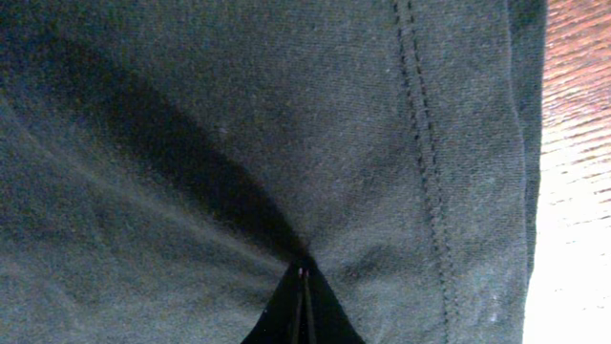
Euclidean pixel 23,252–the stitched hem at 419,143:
5.2 inches
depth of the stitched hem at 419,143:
3.2 inches
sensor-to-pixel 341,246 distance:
3.6 inches
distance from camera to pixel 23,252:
4.1 inches
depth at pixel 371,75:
3.0 inches
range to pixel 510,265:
3.5 inches
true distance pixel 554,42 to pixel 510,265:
2.4 inches
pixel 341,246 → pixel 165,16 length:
3.0 inches
